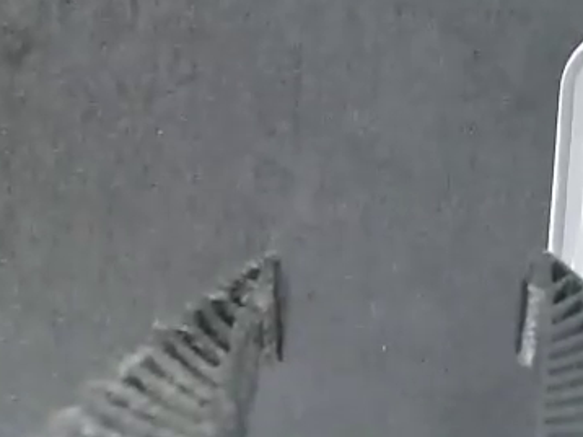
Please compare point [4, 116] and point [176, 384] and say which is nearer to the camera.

point [176, 384]

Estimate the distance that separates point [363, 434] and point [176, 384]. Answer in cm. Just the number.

16.0

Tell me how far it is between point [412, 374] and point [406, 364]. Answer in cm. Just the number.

0.4

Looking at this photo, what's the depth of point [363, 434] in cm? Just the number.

24.9

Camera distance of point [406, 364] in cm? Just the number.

24.5

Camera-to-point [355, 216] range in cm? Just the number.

23.6

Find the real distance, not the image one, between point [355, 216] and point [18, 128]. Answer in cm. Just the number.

10.6

